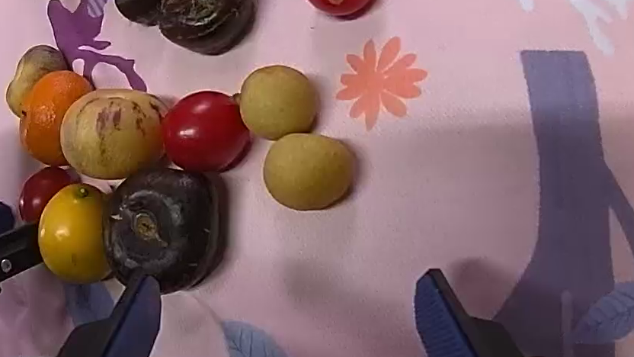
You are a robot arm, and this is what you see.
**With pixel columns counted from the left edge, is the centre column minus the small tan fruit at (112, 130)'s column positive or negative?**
positive

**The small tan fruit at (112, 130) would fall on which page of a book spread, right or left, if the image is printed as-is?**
left

